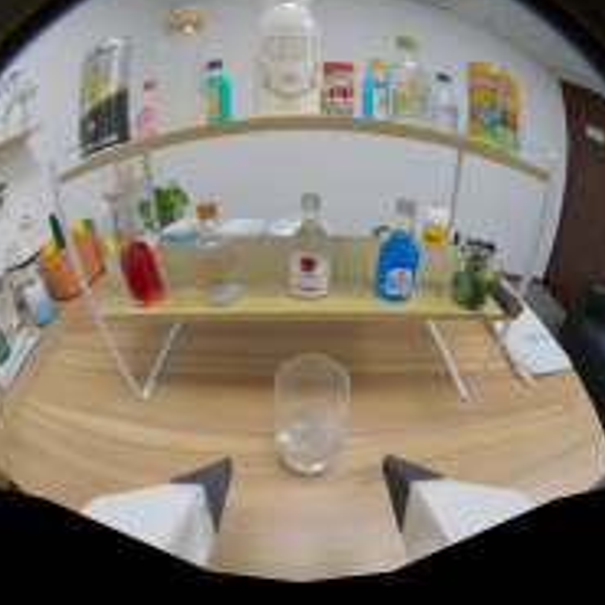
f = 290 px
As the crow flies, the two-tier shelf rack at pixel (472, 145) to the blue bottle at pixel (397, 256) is 127 mm.
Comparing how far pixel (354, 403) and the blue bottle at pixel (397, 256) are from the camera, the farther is pixel (354, 403).
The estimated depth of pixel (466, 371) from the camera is 400 mm.
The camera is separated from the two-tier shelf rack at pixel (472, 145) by 170 mm.
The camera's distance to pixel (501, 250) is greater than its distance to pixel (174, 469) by 1859 mm.
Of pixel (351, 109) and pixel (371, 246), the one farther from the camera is pixel (351, 109).
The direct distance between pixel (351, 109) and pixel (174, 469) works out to 2066 mm.
